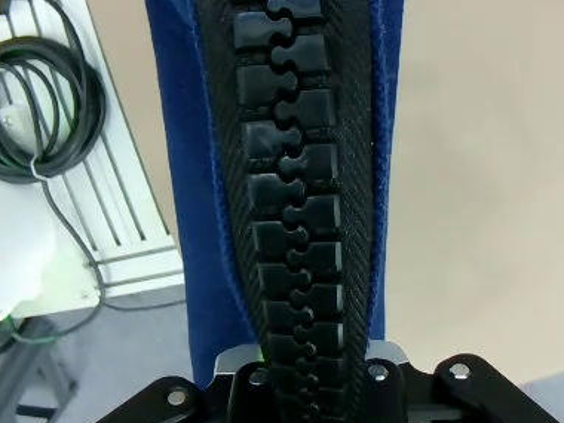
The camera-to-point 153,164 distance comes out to 38.0 centimetres.
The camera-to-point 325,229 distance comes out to 7.7 centimetres.
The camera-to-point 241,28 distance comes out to 6.7 centimetres.
